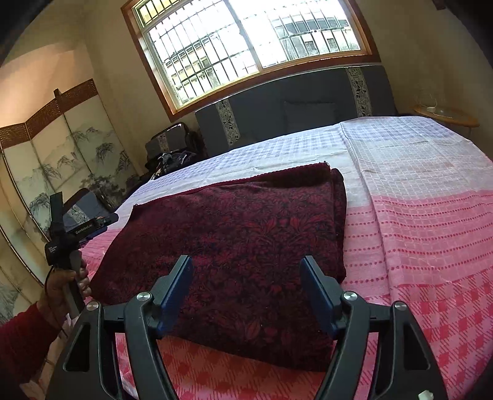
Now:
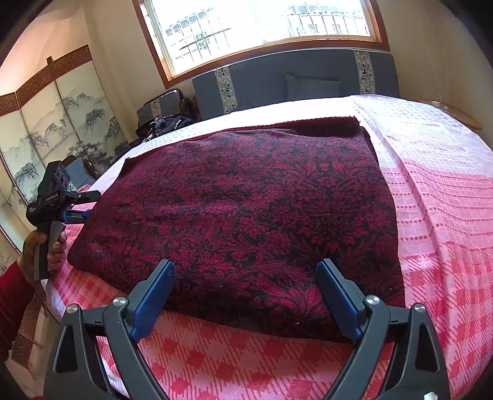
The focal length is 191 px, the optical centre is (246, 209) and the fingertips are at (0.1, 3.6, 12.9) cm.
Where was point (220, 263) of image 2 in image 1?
[193, 302]
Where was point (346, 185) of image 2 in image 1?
[296, 240]
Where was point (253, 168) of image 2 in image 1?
[227, 227]
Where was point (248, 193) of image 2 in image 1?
[220, 250]
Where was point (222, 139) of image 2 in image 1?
[208, 196]
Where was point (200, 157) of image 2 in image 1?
[190, 213]
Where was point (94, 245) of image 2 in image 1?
[110, 283]
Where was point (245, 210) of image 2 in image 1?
[215, 263]
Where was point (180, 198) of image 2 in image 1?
[174, 251]
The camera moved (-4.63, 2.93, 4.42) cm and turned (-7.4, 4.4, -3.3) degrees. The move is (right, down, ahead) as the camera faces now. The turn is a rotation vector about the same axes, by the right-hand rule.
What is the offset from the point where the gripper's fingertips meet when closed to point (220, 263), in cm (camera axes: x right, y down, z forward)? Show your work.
In image 1: (193, 302)
Lens distortion: too large to triangulate
Depth ≈ 11.8 cm
Right of the camera ≈ -1.7 cm
Down from the camera ≈ 3.5 cm
From the fingertips = (right, down, depth) - fingertips = (-1.7, 3.5, 11.8) - (0.1, 3.6, 12.9) = (-1.8, -0.1, -1.1) cm
If I closed now, would that point be between the fingertips? yes
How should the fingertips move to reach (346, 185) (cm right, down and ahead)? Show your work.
In image 1: (296, 240)
Lens distortion: too large to triangulate
Depth ≈ 13.2 cm
Right of the camera ≈ 7.7 cm
Down from the camera ≈ -1.8 cm
From the fingertips = (right, down, depth) - fingertips = (7.7, -1.8, 13.2) - (0.1, 3.6, 12.9) = (7.6, -5.4, 0.3) cm
If I closed now, would that point be between the fingertips? no
